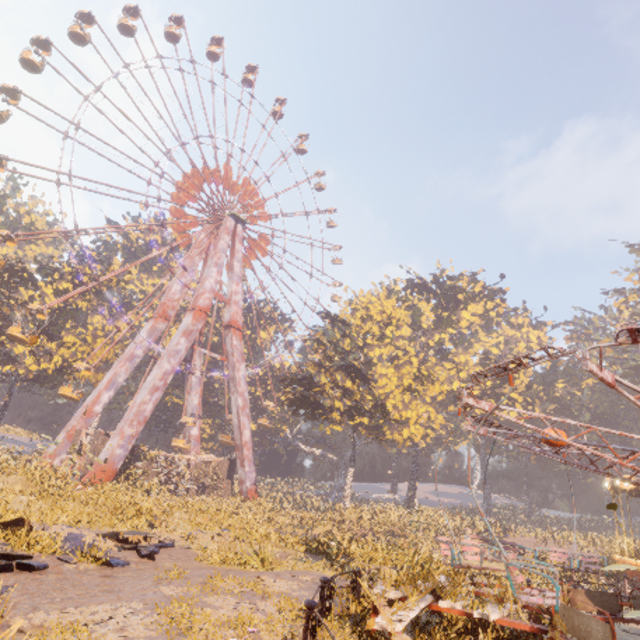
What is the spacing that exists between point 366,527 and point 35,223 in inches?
2882

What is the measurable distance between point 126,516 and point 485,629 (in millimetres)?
15491

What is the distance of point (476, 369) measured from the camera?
52888 mm

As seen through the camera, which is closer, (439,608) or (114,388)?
(439,608)

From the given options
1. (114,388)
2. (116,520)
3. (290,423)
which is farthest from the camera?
(290,423)

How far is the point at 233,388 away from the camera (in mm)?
42295

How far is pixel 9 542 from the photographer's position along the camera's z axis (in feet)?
37.1

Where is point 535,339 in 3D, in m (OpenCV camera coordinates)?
(34.12, 3.00, 71.70)

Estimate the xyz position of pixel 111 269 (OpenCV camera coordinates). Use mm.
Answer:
(-21298, -5180, 45218)

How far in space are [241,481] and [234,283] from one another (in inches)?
725

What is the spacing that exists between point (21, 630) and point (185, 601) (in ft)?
7.47

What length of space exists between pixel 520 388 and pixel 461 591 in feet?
182

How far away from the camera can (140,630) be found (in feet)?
20.0

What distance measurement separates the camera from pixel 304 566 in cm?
1362

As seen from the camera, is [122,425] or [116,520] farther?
[122,425]

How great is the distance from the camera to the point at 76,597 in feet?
27.7

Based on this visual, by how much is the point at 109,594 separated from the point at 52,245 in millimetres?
79160

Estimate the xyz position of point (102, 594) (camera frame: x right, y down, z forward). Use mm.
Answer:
(-4101, 5159, 8726)

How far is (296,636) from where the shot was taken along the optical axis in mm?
6766

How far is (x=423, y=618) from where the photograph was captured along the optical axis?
31.3ft

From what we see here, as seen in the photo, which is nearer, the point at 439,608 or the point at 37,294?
the point at 439,608

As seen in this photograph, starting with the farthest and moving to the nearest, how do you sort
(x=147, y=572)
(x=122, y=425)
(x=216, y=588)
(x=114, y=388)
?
(x=114, y=388) > (x=122, y=425) > (x=147, y=572) > (x=216, y=588)

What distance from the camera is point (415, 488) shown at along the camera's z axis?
52.2m
